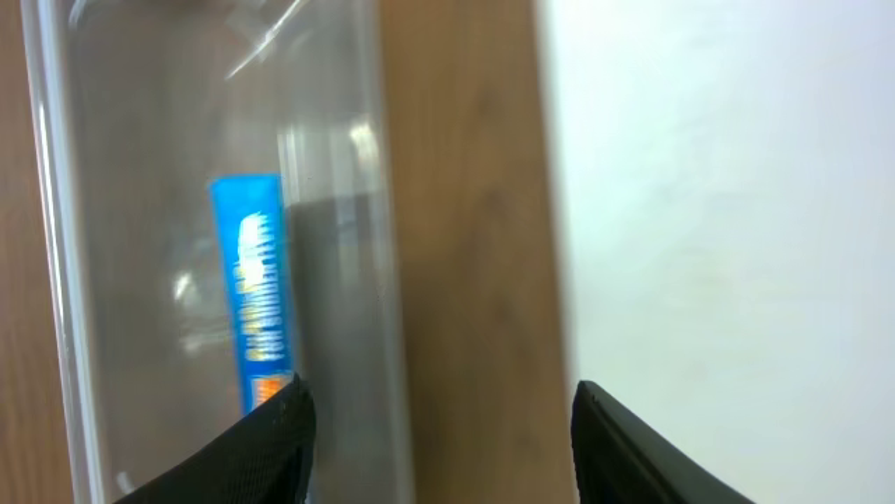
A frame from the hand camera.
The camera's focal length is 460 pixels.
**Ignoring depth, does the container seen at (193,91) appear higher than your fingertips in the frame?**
yes

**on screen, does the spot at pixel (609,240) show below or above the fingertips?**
above

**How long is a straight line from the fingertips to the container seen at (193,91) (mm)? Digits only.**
264

